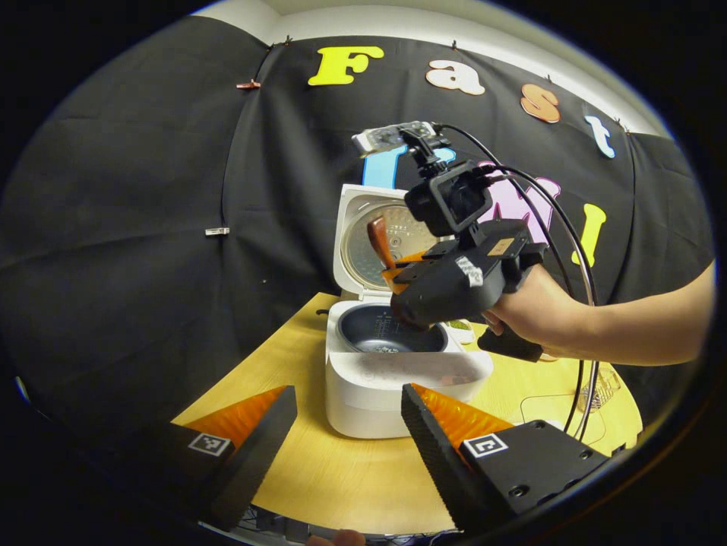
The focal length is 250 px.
Operator: Camera distance of the dark inner pot seen at (x=387, y=339)?
1: 11 in
2: 21 in
Robot: 2: 21 in
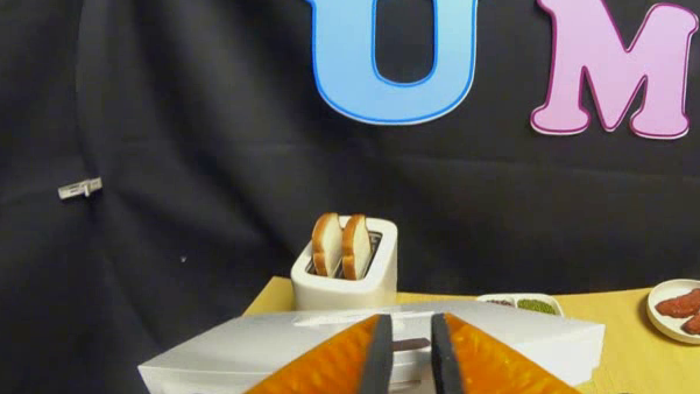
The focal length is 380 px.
Operator: Camera distance of the toaster seen at (x=345, y=298)?
1: 88 in
2: 51 in
3: 30 in
4: 17 in
Robot: 4: 17 in
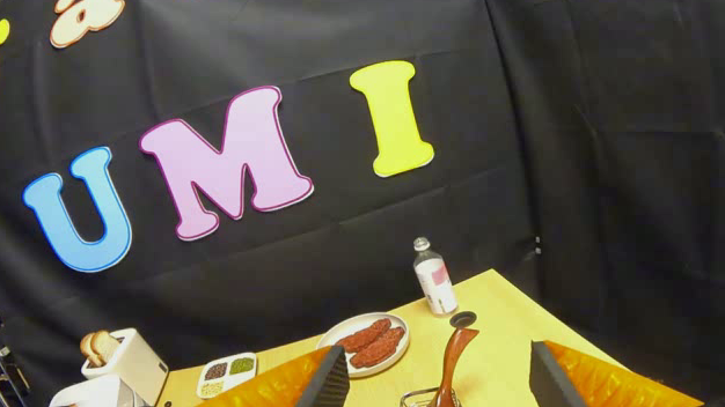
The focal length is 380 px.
Operator: Camera distance of the spot at (x=381, y=176)?
1: 7 in
2: 35 in
3: 12 in
4: 20 in
Robot: 2: 35 in
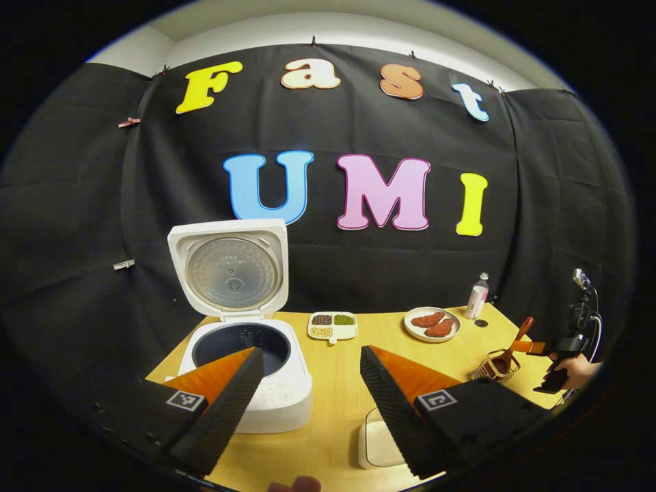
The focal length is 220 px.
Operator: Camera distance of the spot at (x=455, y=364)?
1: 4 in
2: 17 in
3: 37 in
4: 8 in
Robot: 2: 17 in
